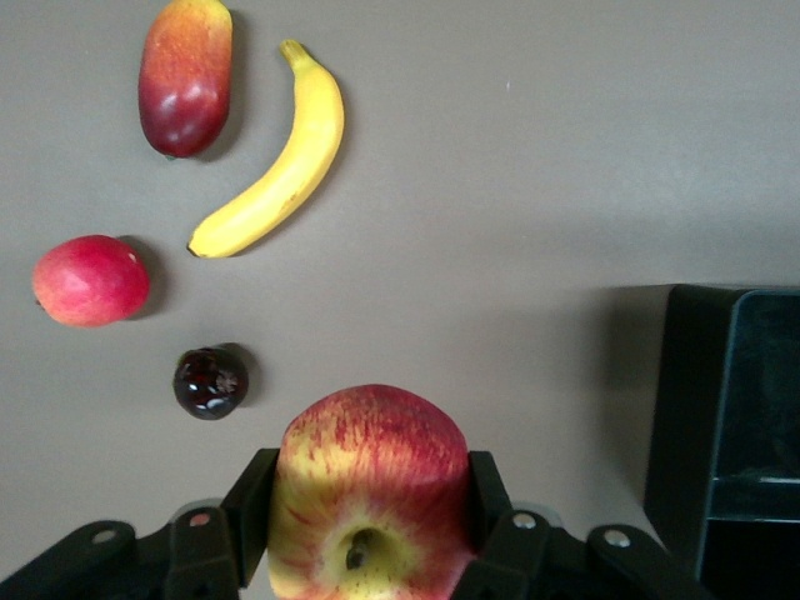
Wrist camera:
Operator: If a laser pointer held at the small dark round fruit @ (210, 381) put its dot on the apple, in which direction across the image was it shining, right or left?
[a] right [b] left
Robot: [a] right
Operator: Comparing closeness to the camera, which of these claims is a mistake: the small dark round fruit @ (210, 381) is nearer or the apple is nearer?
[a] the small dark round fruit is nearer [b] the apple is nearer
Robot: [a] the small dark round fruit is nearer
Operator: After a 90-degree clockwise rotation of the image, is the apple positioned above or below the small dark round fruit @ (210, 381)?
[a] below [b] above
Robot: [a] below
